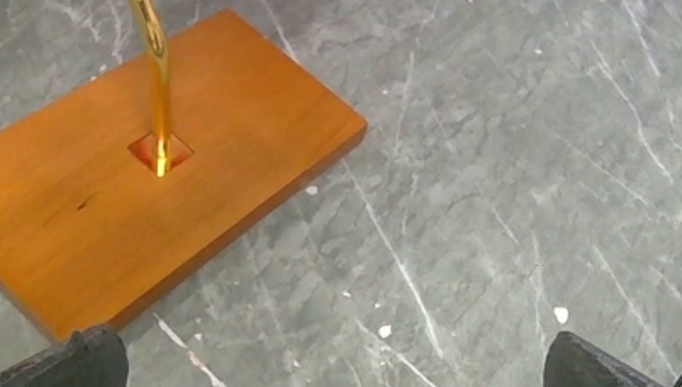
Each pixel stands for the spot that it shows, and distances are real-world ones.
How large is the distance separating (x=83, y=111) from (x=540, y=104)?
0.296 meters

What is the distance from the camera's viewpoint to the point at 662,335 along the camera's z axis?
41.6 cm

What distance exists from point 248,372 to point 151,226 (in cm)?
8.7

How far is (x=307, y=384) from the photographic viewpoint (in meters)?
0.355

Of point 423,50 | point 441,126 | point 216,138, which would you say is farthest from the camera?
point 423,50

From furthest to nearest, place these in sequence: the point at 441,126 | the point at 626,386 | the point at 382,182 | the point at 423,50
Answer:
the point at 423,50
the point at 441,126
the point at 382,182
the point at 626,386

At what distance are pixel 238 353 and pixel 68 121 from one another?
15.3 centimetres

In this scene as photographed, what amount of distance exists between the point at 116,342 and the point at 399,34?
40.7 cm

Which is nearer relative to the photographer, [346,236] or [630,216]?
[346,236]

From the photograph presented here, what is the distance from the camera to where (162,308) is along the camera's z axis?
36.4 centimetres

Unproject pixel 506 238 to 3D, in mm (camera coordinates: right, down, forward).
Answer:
(99, 27, 434)

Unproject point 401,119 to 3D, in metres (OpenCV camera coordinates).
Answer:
(0.039, -0.046, 0.472)

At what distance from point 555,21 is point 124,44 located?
0.317 metres

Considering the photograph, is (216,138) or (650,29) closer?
(216,138)

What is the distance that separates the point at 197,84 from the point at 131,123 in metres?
0.047

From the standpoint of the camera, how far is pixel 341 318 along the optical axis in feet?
1.250

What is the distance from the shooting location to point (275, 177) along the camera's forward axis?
401 mm

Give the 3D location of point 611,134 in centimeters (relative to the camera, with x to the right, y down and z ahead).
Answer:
(18.8, -4.0, 50.5)

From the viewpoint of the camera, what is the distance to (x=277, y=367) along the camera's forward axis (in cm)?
35.8

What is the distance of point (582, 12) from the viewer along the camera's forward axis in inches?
22.79

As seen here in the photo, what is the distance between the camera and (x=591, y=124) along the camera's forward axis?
19.94 inches

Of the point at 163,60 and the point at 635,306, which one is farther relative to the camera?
the point at 635,306

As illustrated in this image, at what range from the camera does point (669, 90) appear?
0.547 meters
